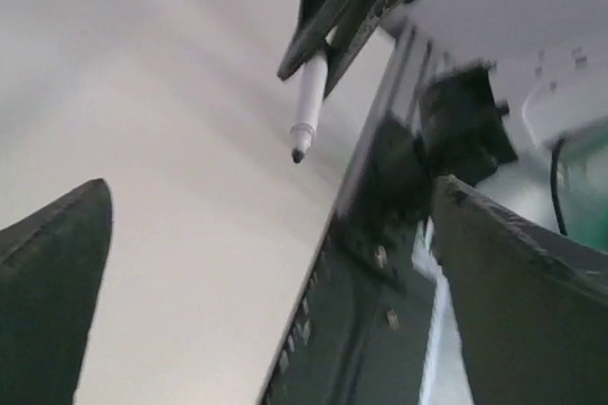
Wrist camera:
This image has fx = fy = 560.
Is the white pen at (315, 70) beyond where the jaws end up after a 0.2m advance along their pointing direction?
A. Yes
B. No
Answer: B
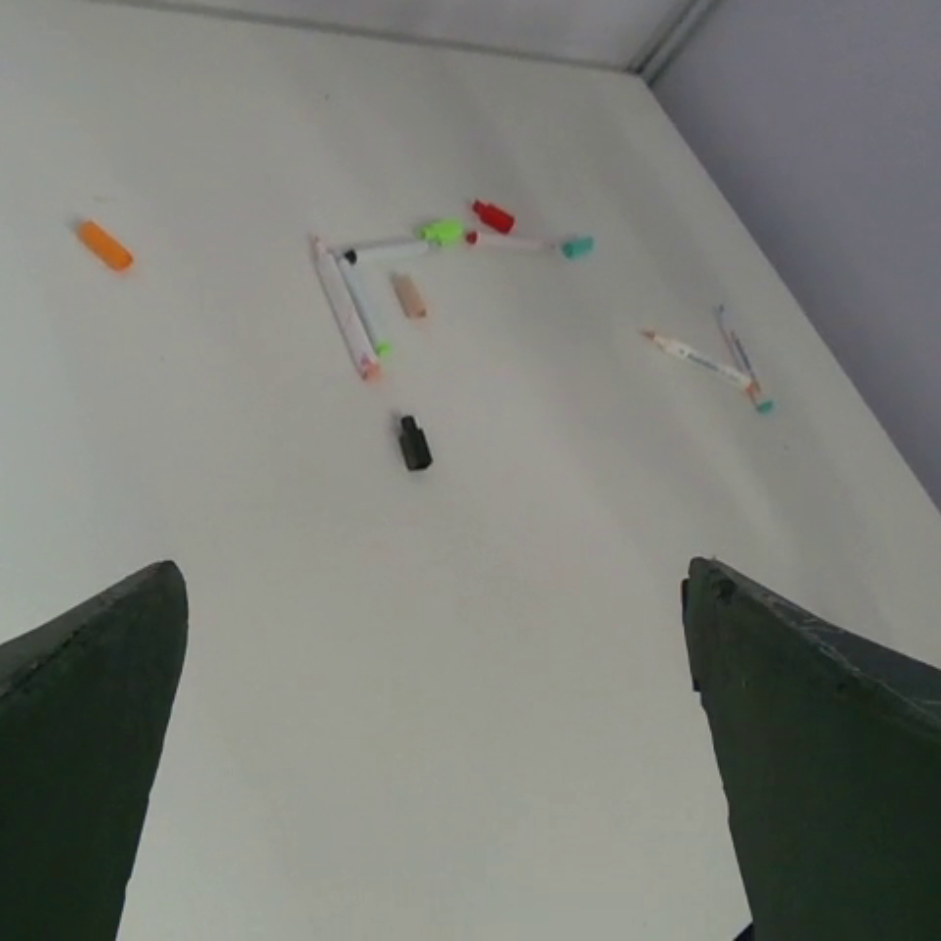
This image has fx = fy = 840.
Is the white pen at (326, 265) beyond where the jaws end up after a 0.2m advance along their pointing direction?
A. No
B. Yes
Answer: B
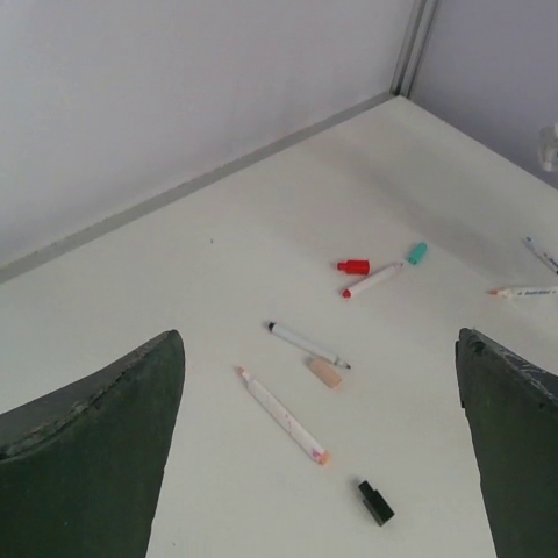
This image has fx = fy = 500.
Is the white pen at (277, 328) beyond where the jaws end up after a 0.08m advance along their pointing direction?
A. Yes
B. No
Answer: A
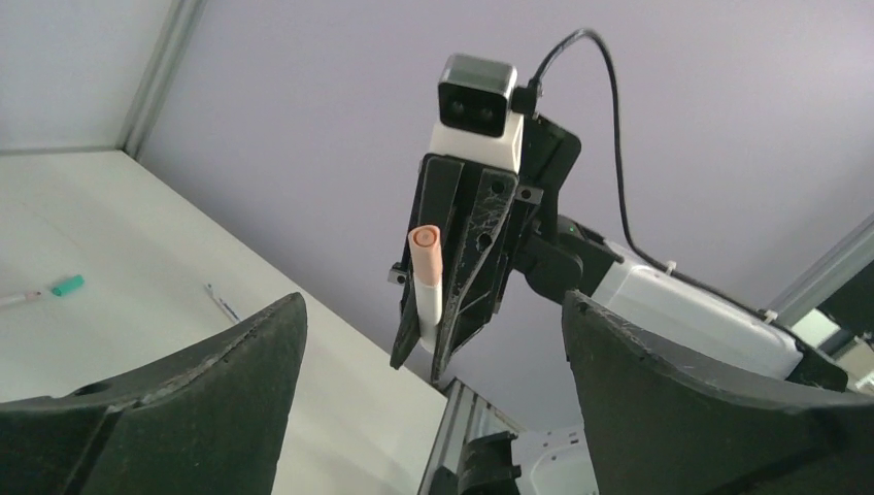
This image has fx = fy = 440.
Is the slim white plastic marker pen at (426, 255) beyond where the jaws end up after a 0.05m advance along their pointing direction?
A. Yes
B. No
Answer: B
